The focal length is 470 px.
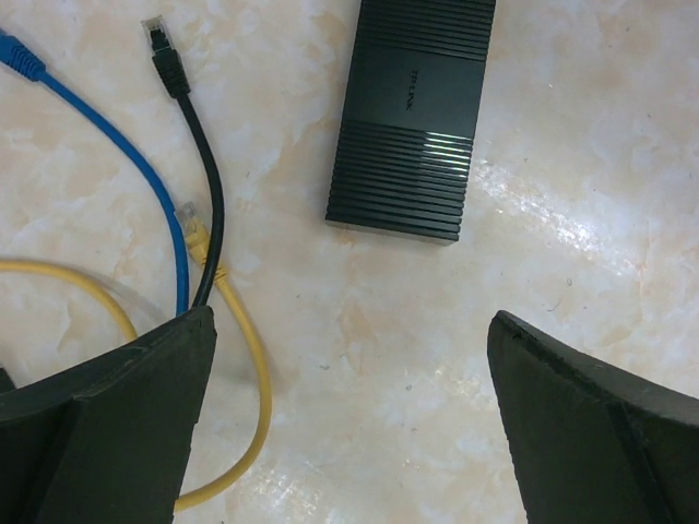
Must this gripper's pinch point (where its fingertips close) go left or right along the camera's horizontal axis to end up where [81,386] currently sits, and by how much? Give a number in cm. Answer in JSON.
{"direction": "left", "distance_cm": 4.8}

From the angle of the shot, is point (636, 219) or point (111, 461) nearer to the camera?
point (111, 461)

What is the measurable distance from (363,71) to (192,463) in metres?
0.224

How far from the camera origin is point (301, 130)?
0.255 meters

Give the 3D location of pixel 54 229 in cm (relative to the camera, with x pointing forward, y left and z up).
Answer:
(25.6, 16.3, 1.8)

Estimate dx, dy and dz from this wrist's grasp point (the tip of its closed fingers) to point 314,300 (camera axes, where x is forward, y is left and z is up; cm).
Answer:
(10.6, 1.8, -0.2)

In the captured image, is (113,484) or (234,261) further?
(234,261)

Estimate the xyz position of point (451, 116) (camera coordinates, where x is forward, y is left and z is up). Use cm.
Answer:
(22.8, -4.9, 7.0)

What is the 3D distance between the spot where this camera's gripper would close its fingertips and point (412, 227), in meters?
0.092

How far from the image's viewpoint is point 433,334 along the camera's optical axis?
254 mm

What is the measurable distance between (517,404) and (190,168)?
8.12 inches

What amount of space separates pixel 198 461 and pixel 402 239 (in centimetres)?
16.4

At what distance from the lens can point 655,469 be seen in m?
0.066

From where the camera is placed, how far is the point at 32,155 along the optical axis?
25.7 cm

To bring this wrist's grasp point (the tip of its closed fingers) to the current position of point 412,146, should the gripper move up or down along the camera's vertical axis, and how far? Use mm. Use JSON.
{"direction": "up", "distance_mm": 75}

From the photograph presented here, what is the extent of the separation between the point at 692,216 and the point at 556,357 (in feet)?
0.689

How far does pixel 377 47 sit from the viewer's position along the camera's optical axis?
0.752 ft

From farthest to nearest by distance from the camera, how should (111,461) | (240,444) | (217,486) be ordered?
(240,444), (217,486), (111,461)

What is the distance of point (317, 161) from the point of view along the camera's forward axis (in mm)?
255

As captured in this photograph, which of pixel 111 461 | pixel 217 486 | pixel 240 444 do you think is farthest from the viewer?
pixel 240 444

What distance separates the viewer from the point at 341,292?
0.255m

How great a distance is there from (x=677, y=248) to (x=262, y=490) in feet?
0.850

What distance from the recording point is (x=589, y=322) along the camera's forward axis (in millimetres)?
253

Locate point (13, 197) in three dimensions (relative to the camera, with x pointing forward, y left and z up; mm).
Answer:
(257, 186, 36)

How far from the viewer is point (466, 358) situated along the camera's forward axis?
253mm

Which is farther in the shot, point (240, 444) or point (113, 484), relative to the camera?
point (240, 444)

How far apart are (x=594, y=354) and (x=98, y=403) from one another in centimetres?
24.5
